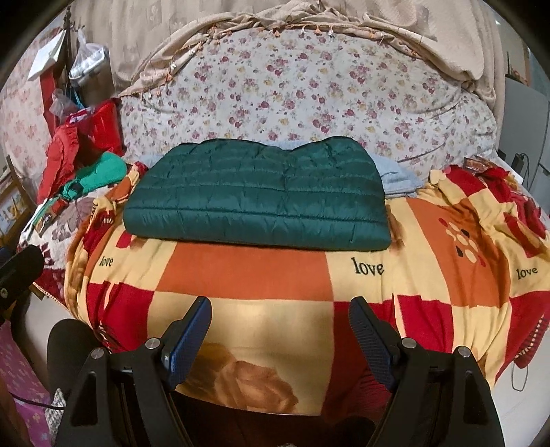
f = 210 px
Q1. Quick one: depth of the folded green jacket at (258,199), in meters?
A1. Approx. 0.289 meters

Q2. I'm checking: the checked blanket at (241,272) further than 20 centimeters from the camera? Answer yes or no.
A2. Yes

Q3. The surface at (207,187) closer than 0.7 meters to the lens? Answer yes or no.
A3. Yes

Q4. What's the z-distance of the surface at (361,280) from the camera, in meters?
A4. Approx. 0.272 meters

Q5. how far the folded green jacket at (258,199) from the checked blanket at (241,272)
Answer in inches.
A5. Approx. 4.1 inches

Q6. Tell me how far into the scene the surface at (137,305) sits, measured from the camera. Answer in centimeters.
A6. Approx. 26.4 centimeters

